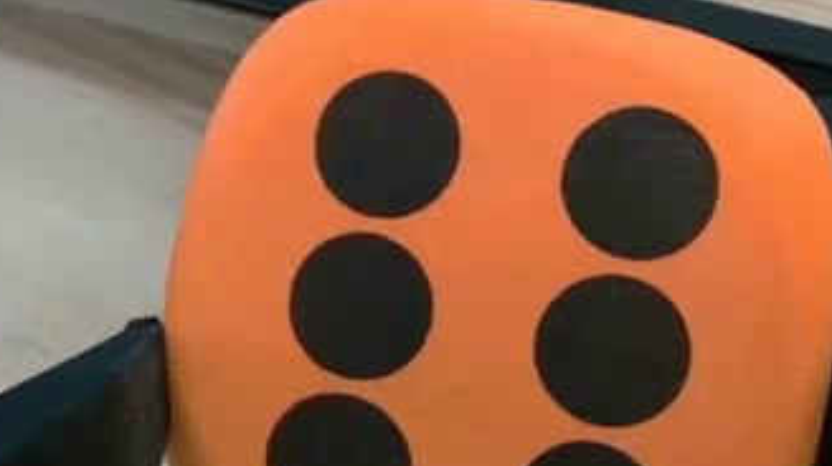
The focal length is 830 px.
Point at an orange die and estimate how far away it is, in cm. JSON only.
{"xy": [506, 272], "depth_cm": 9.6}
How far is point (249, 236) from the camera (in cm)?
10.0
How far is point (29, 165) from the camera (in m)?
0.186
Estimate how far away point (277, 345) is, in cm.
9.9
